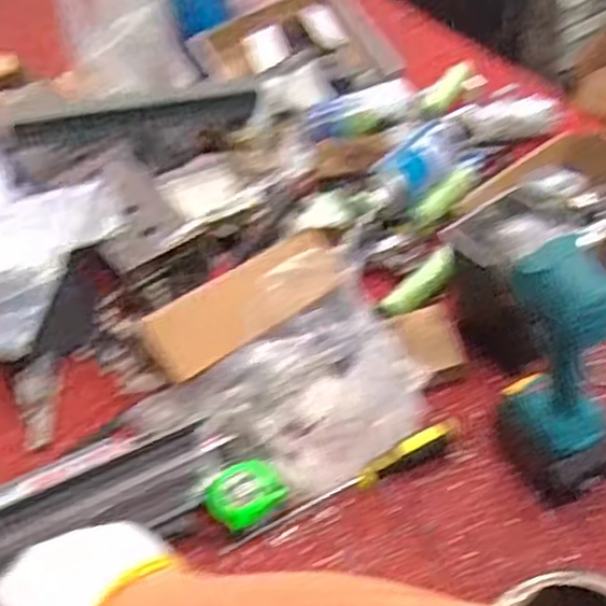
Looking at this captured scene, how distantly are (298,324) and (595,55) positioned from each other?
1251mm

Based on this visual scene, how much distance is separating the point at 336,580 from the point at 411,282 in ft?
1.71

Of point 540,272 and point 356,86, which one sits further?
point 356,86

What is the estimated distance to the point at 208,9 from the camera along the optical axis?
45.80 inches

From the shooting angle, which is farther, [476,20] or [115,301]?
[476,20]

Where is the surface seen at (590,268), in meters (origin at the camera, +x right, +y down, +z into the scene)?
(0.203, -0.026, 0.535)

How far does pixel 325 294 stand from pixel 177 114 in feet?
1.30

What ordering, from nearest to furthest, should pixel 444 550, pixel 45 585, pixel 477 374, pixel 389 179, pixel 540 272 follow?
pixel 45 585 < pixel 540 272 < pixel 444 550 < pixel 477 374 < pixel 389 179

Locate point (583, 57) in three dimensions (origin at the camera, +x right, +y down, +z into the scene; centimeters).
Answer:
(62.1, -53.2, 174.7)

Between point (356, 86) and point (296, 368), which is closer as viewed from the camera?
point (296, 368)

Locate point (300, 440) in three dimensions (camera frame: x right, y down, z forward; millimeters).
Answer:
(-2, 132, 737)

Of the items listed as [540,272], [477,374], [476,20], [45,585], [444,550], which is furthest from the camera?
[476,20]

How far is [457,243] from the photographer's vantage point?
2.414ft

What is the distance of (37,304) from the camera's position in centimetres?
83.3

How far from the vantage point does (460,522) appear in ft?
2.18

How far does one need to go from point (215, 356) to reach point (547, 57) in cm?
135.8

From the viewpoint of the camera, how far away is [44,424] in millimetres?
836

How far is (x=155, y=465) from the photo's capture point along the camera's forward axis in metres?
0.74

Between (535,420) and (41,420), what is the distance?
50.3 cm

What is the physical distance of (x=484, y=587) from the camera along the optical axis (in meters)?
0.62

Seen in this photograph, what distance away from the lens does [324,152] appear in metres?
0.98

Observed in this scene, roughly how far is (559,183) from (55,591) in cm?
67.5

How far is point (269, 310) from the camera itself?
0.76 m
